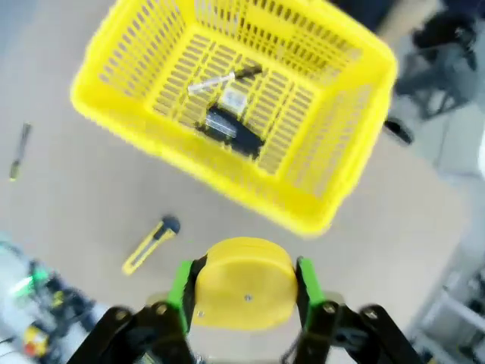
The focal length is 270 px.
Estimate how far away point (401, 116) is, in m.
1.41
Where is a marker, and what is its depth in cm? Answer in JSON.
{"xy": [225, 78], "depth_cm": 44.6}
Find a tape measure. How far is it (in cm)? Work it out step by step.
Location: (246, 283)
Edge pixels: (196, 279), (296, 288)
Span in the image = sqrt((296 - 196)^2 + (288 - 279)^2) = 100 px
Real span ≈ 4.8 cm
Depth = focal length * real span / span in the image = 270 * 4.8 / 100 = 13.0 cm
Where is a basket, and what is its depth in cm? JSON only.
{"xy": [318, 205], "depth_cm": 31.9}
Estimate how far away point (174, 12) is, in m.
0.37
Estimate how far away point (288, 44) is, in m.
0.38
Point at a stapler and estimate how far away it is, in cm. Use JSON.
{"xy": [231, 131], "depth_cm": 45.4}
